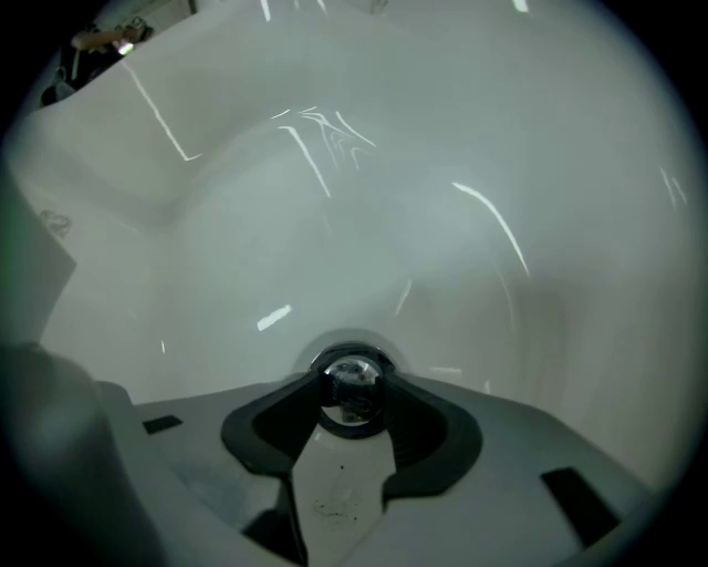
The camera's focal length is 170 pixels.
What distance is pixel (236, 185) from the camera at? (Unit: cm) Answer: 20.0
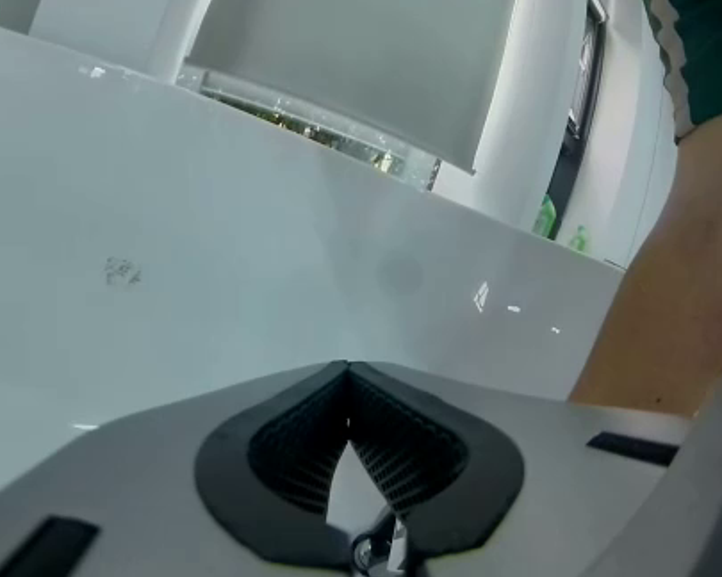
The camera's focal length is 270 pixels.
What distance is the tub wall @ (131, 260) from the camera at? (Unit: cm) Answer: 22.1
